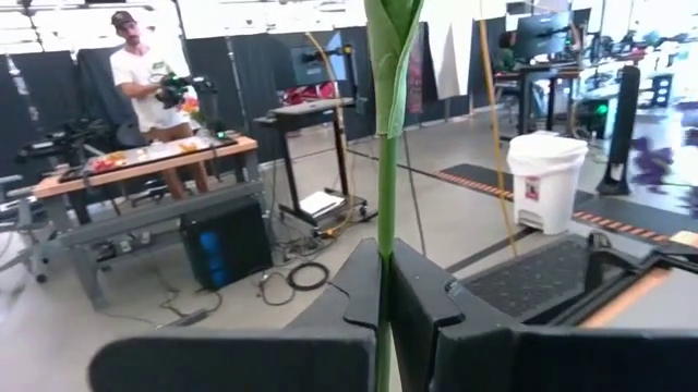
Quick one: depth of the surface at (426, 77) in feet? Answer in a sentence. The range from the camera to the surface at (426, 77) is 18.0 ft.
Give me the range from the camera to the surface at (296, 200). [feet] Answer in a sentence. Along the camera's viewing axis, the surface at (296, 200) is 9.7 ft out.
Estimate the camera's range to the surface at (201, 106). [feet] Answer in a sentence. The surface at (201, 106) is at a depth of 8.6 ft.
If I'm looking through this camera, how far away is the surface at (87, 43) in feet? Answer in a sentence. The surface at (87, 43) lies at roughly 10.8 ft from the camera.
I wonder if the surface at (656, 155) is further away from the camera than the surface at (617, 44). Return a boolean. false
